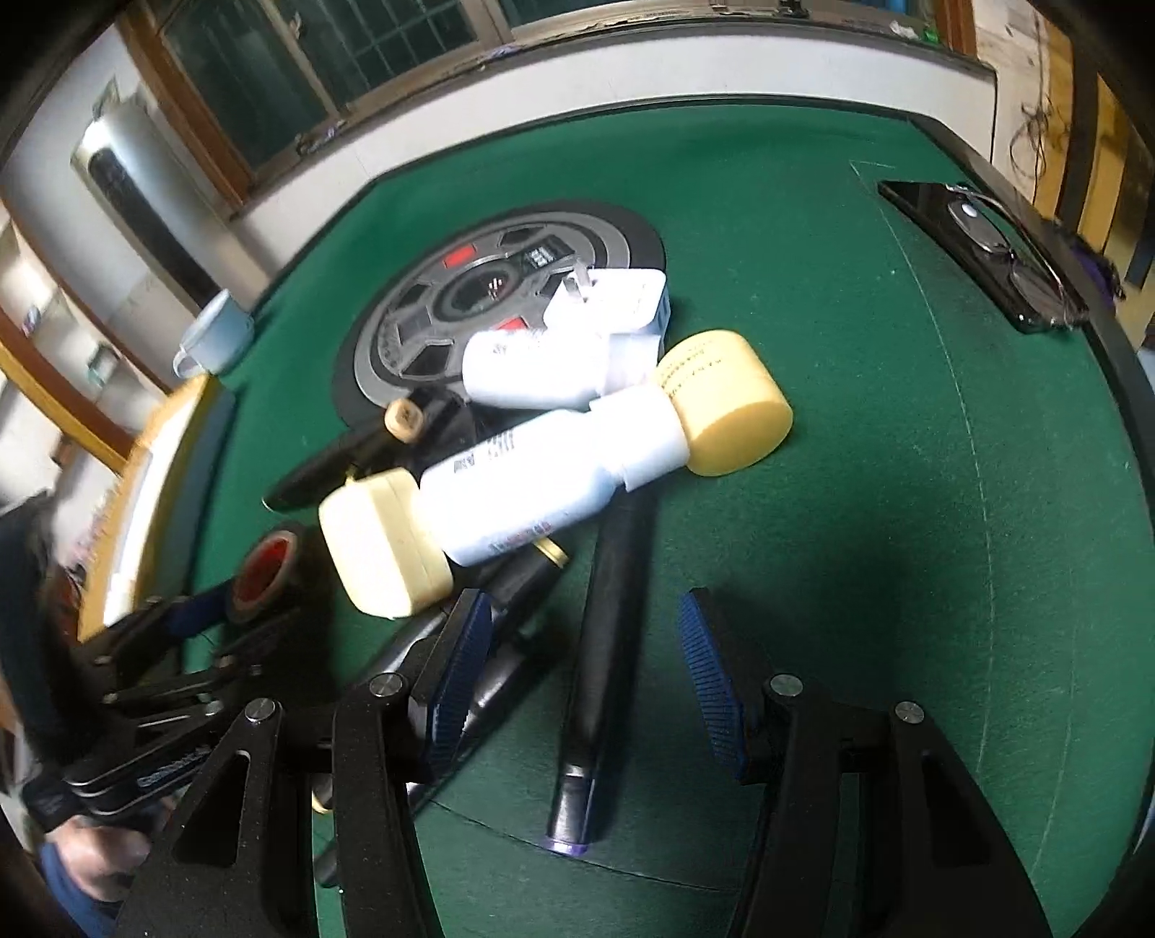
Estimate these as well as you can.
Q: how wide the white bottle at pixel (527, 483) is in centimetres?
A: Around 3 cm across.
Q: From the camera, how far is the white bottle at pixel (527, 483) in centimetres?
A: The depth is 13 cm.
Q: wondering how long the white bottle at pixel (527, 483) is
Measure in centimetres.
A: Roughly 8 cm.
